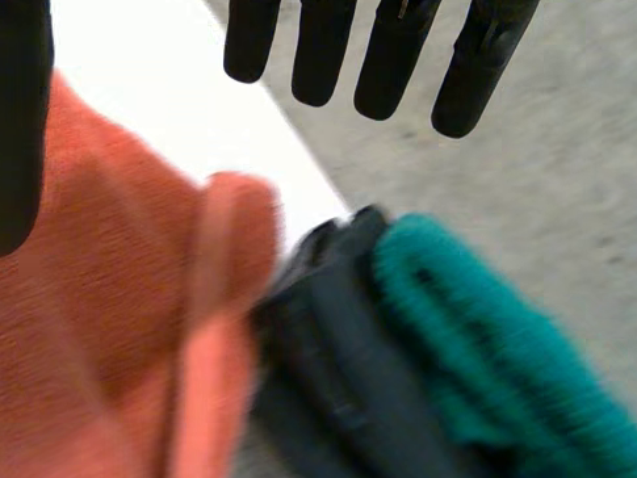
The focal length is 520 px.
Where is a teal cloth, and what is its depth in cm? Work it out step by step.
Position in the image: (514, 391)
Edges: (451, 436), (578, 355)
Apparent span = sqrt((578 - 451)^2 + (436 - 355)^2) = 151 px
Real span ≈ 5.7 cm
Depth = focal length * real span / apparent span = 520 * 5.7 / 151 = 19.6 cm
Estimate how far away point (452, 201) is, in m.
0.585
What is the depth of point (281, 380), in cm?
21.8
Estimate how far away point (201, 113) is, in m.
0.435
